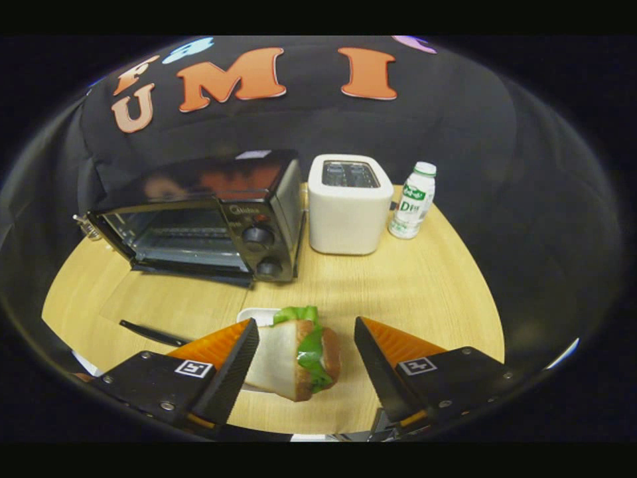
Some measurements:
camera to the pale wooden desk at pixel (421, 285) distance pls
In centimetres, please. ~31.7 centimetres
The surface at (213, 294) vs the surface at (391, 358): is the first one nearer the camera? no
Tell me how far into the scene the surface at (156, 261) sits, measured from the camera. In centimetres, please. ~33.7 centimetres
How far is the surface at (213, 294) away from the surface at (348, 100), in centimetres? ~65.7 centimetres
What is the Euclidean distance between the surface at (156, 261) and the pale wooden desk at pixel (421, 285), in centimetres? ~48.2 centimetres
